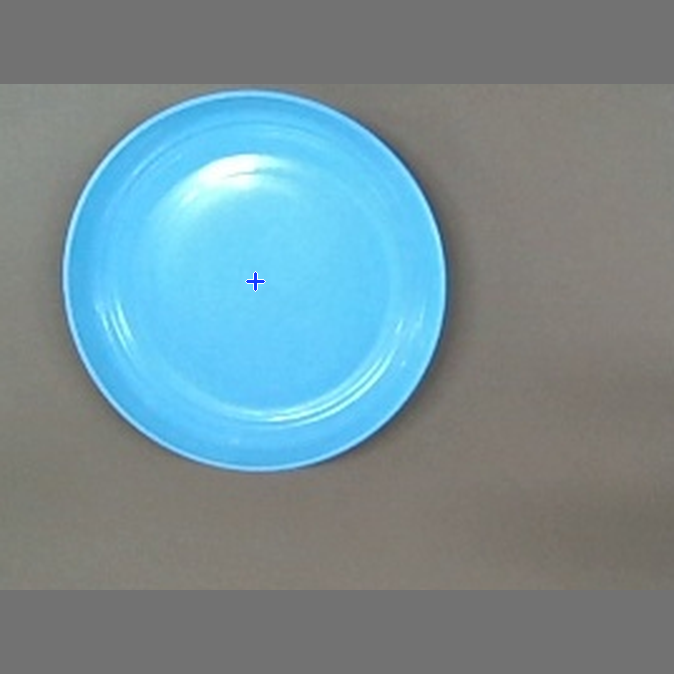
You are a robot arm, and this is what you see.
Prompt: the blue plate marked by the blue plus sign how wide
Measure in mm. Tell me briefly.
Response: 201 mm or so.

